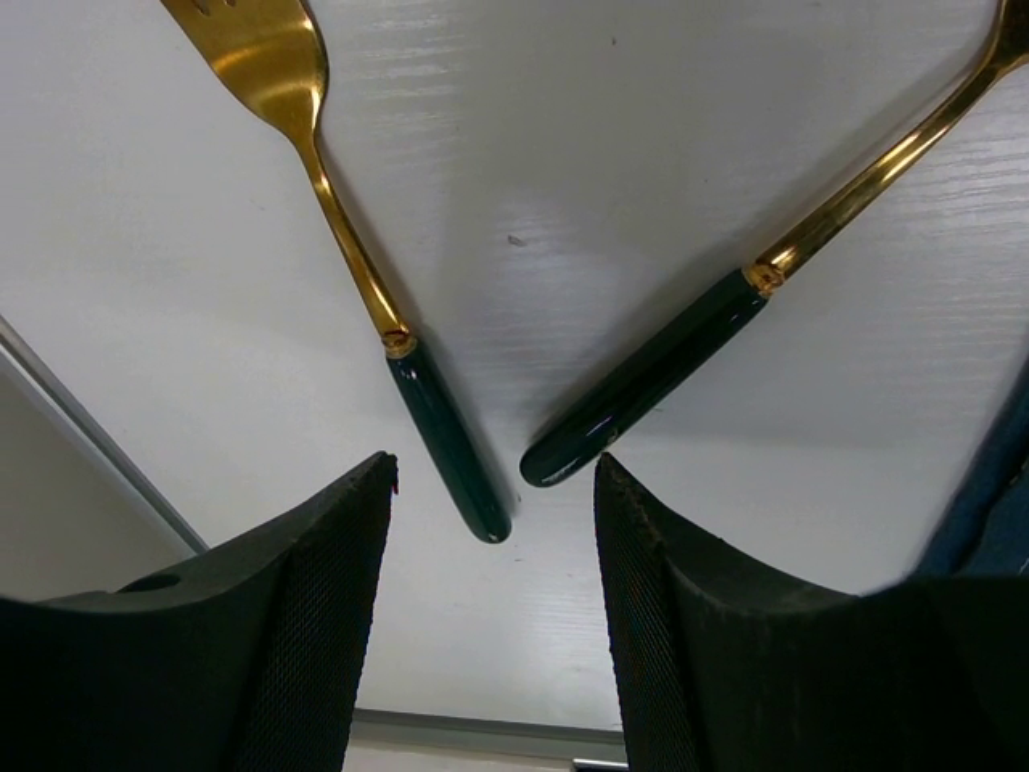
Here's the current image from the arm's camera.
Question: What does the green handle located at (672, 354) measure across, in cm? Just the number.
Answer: 1.3

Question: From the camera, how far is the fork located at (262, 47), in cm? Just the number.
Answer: 11.3

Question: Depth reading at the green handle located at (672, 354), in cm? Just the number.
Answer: 14.4

